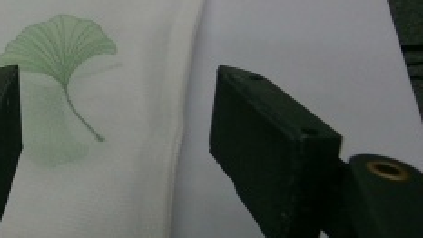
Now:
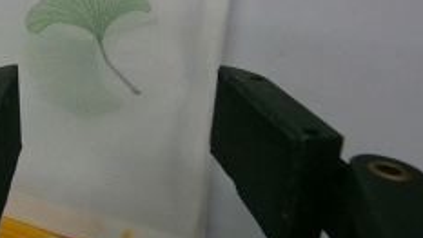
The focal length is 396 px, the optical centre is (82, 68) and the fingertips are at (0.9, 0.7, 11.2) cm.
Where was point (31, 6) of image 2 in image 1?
out of view
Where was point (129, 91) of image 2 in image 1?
[94, 139]
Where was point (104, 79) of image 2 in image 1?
[69, 126]
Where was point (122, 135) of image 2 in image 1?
[85, 185]
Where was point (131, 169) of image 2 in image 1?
[94, 221]
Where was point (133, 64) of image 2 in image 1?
[98, 110]
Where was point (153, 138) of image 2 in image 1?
[116, 187]
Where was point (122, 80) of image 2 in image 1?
[87, 128]
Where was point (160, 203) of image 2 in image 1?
out of view
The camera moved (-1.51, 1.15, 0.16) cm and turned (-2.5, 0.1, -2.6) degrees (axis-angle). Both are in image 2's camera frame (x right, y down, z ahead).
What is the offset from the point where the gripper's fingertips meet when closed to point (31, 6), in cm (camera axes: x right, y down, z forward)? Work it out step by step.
In image 1: out of view, so can't triangulate
Depth ~ 18.1 cm
Right of the camera = (x - centre x) * depth / focal length = (31 - 82) * 18.1 / 396 = -2.3 cm
Down from the camera = (y - centre y) * depth / focal length = (6 - 68) * 18.1 / 396 = -2.8 cm
From the fingertips = (right, down, depth) - fingertips = (-2.3, -2.8, 18.1) - (0.9, 0.7, 11.2) = (-3.2, -3.5, 6.9) cm
Between the fingers? no
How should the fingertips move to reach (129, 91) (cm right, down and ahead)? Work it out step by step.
In image 1: (94, 139)
Lens distortion: small
With the camera's turn undone = (94, 139) rotated by (2.5, -0.1, 2.6) degrees = (90, 122)
Shift in x = 90 - 129 = -39 px
Pixels from centre = 90 - 82 = 8 px
Depth = (focal length * move right - pixels from centre * move ahead) / shift = (396 * (-1.51) - 8 * 0.16) / (-39) = (-597.96 - 1.28) / (-39) = -599.24 / (-39) = 15.4 cm
Right of the camera = (x - centre x) * depth / focal length = (129 - 82) * 15.4 / 396 = 1.8 cm
Down from the camera = (y - centre y) * depth / focal length = (91 - 68) * 15.4 / 396 = 0.9 cm
From the fingertips = (right, down, depth) - fingertips = (1.8, 0.9, 15.4) - (0.9, 0.7, 11.2) = (0.9, 0.2, 4.2) cm
Between the fingers? no
